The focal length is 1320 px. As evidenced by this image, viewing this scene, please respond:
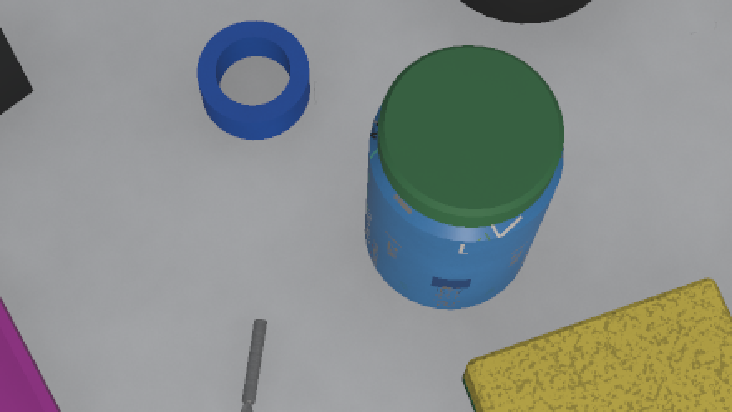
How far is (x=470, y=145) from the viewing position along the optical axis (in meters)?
0.447

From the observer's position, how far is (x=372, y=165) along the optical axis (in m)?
0.465

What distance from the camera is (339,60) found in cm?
58.5

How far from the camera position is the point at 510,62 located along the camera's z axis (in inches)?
18.01

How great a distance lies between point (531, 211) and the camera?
459mm
